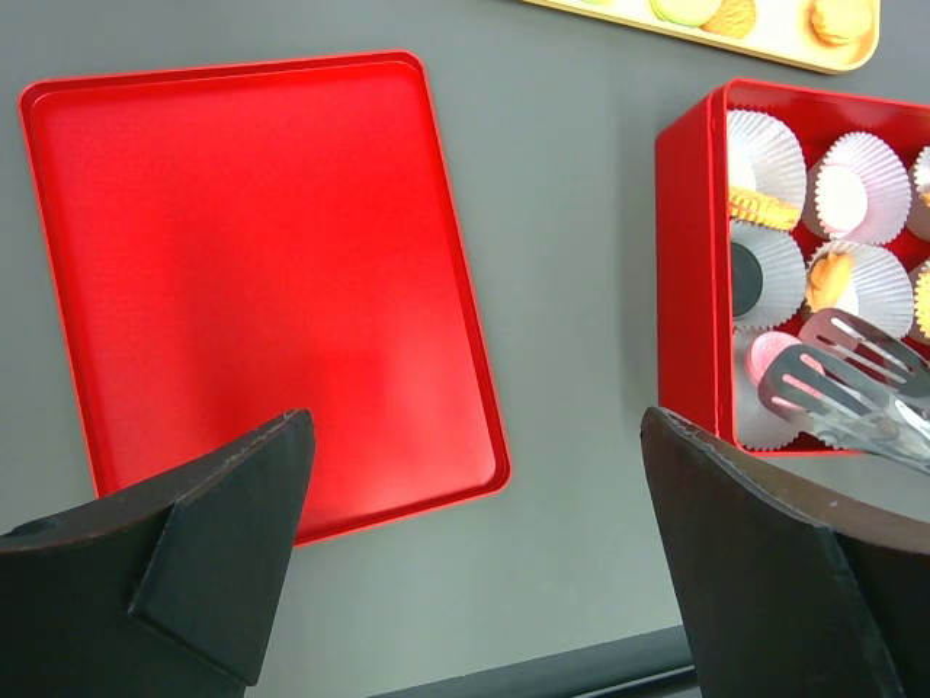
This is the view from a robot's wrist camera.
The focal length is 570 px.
From the camera's point of view, which way should the gripper move to reach the paper cup seen at (773, 247), right or left?
right
Which side of the red lid seen at (256, 255), left or right from the camera's view, can a gripper come in from sideways with no risk of bumping the paper cup seen at (773, 247)?
left
